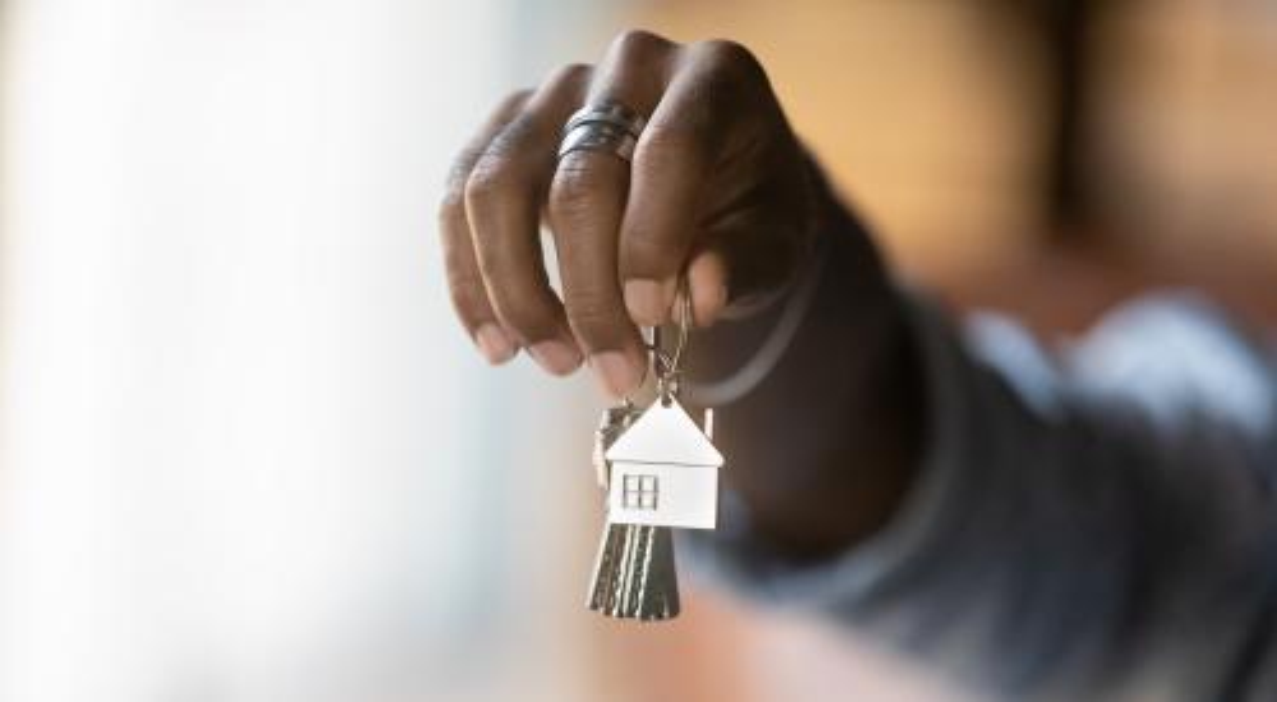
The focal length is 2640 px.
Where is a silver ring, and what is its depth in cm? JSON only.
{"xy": [604, 131], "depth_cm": 70.9}
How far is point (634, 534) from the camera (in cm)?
69.5
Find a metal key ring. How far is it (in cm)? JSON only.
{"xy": [680, 345], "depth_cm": 71.6}
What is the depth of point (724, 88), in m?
0.73
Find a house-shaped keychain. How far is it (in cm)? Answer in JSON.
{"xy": [665, 470], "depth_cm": 68.6}
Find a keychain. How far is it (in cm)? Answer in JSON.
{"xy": [652, 491], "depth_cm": 68.6}
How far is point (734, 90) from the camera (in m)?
0.73
